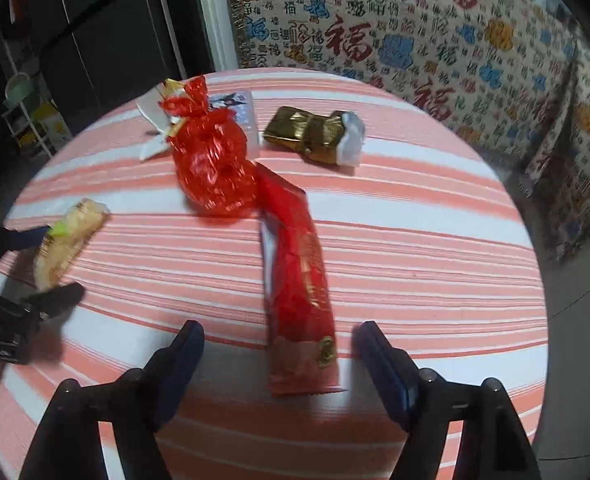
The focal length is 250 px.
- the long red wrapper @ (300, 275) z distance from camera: 4.4 inches
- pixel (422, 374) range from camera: 2.8 inches
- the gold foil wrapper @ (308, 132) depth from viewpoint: 7.4 inches
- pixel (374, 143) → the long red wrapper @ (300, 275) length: 6.0 inches
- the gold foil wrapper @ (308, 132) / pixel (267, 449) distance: 8.3 inches
